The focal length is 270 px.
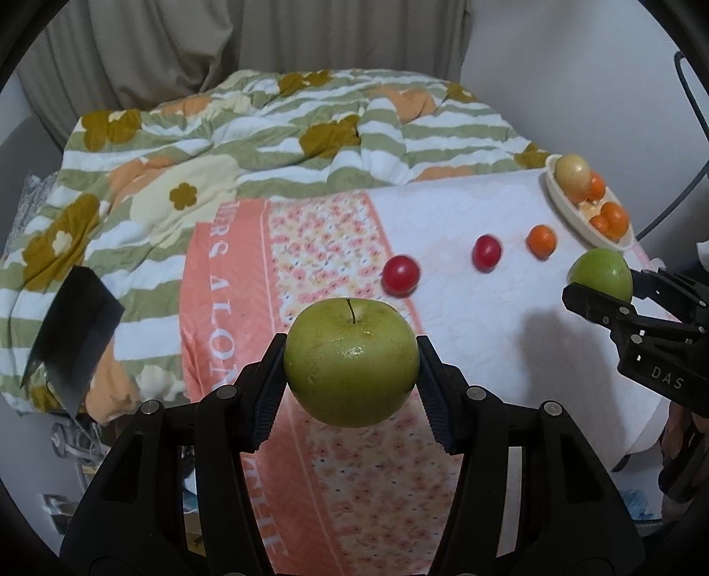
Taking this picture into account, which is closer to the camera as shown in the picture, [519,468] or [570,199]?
[519,468]

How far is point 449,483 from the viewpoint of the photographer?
0.487 feet

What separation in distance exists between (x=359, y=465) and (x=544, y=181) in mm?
455

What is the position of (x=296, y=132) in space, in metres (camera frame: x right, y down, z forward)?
(-0.149, -0.365, 0.643)

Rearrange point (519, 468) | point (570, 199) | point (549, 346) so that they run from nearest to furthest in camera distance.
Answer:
1. point (519, 468)
2. point (549, 346)
3. point (570, 199)

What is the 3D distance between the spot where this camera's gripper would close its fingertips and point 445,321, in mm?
117

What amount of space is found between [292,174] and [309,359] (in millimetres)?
570

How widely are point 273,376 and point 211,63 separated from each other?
122.4cm

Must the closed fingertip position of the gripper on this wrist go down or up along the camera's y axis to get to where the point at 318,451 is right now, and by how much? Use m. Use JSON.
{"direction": "down", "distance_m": 0.092}

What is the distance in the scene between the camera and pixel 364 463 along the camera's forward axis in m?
0.16

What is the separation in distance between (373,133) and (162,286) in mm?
567

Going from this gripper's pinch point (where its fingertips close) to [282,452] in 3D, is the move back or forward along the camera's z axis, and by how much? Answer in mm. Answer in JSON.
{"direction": "forward", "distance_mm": 28}

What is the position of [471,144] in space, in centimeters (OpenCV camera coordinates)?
(34.6, -37.1, 68.6)

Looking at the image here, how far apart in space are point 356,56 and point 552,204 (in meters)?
1.21

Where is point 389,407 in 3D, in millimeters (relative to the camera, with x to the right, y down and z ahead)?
(13, 50, 90)

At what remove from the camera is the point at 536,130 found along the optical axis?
0.81m

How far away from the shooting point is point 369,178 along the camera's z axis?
1.717 ft

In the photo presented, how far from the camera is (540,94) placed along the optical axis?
708 mm

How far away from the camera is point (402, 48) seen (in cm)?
103.7

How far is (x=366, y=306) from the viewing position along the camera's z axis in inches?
3.92

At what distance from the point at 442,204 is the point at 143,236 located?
0.58 meters

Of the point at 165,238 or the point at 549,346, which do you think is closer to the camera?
the point at 549,346

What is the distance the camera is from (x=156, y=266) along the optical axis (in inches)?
17.52

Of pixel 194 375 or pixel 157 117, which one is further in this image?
pixel 157 117

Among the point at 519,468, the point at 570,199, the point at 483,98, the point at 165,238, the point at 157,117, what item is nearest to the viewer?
the point at 519,468

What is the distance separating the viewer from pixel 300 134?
2.088 feet

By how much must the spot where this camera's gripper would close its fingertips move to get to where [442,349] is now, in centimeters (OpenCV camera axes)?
(7.2, 2.8, 7.5)
